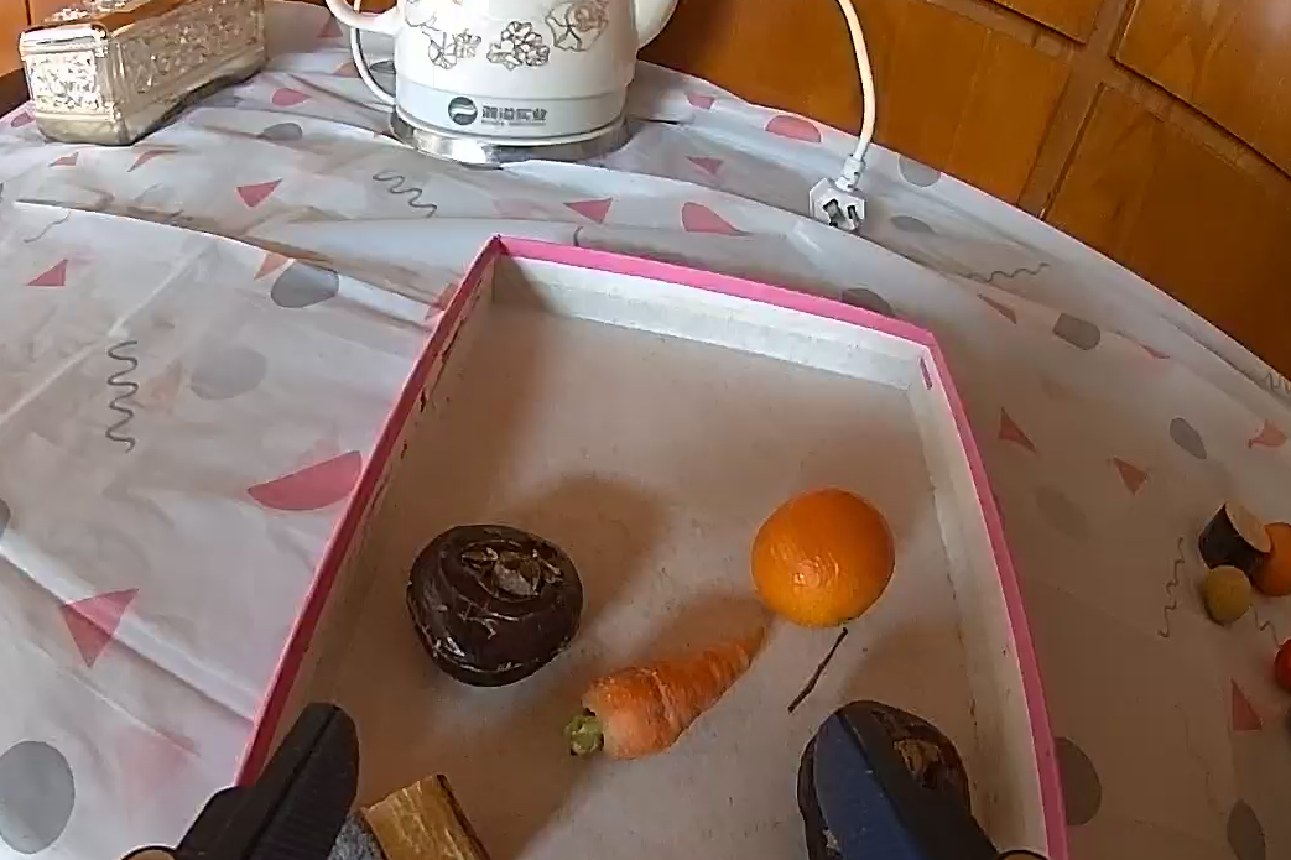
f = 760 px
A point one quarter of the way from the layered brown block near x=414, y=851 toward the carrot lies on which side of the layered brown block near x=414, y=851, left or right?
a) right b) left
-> a) right
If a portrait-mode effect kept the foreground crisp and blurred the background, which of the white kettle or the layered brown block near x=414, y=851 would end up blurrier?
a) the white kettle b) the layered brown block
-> a) the white kettle
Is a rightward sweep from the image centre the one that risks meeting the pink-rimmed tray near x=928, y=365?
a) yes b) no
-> a) yes
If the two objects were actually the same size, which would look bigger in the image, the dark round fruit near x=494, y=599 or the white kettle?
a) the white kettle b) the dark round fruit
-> b) the dark round fruit
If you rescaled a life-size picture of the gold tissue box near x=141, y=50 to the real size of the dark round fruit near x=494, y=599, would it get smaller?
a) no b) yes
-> b) yes
